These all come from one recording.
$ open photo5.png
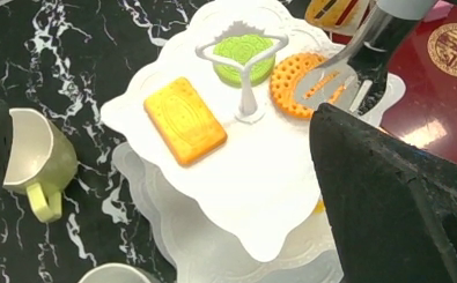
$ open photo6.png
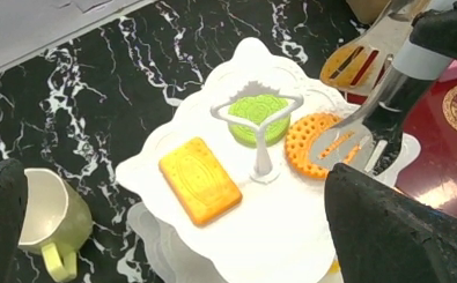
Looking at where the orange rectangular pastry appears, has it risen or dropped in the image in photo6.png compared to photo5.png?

Dropped

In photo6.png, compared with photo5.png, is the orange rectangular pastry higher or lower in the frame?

Lower

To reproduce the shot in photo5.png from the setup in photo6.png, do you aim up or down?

Down

